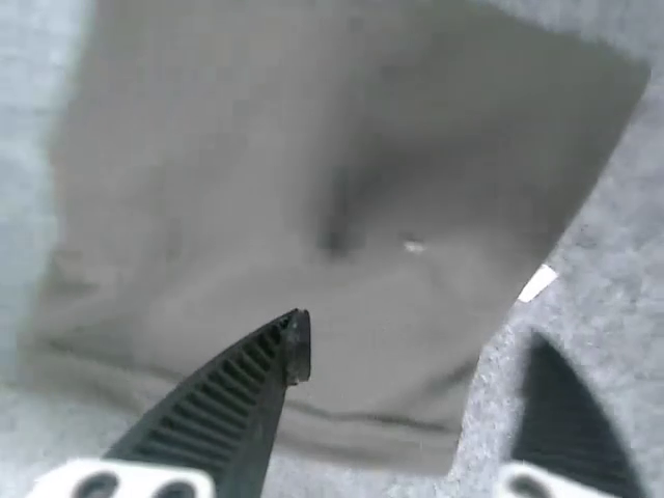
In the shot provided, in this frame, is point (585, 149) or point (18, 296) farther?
point (18, 296)

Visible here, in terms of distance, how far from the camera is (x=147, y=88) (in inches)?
6.41

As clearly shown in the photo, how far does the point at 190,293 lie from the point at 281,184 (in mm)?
62

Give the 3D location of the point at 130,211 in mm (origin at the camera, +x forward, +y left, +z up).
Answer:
(182, 76, 13)

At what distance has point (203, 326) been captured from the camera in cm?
19.9

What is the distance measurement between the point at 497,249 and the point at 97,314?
0.545ft

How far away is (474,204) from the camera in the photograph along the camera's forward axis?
16.4 centimetres

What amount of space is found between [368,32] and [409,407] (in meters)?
0.146

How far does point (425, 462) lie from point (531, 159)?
13.8cm

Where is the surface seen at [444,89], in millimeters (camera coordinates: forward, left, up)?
(151, -37, 50)

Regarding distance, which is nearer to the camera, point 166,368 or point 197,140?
point 197,140

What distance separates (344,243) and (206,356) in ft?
0.268

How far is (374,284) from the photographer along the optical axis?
181 mm

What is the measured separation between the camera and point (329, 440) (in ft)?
0.697

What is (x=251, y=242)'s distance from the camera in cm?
18.0

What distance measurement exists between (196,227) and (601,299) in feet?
0.499

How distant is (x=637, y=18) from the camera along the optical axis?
0.451ft

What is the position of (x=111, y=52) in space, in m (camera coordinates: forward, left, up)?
(0.159, 0.073, 0.065)

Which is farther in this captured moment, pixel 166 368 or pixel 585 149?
pixel 166 368

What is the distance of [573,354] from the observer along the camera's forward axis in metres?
0.181

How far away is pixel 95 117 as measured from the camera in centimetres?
16.9
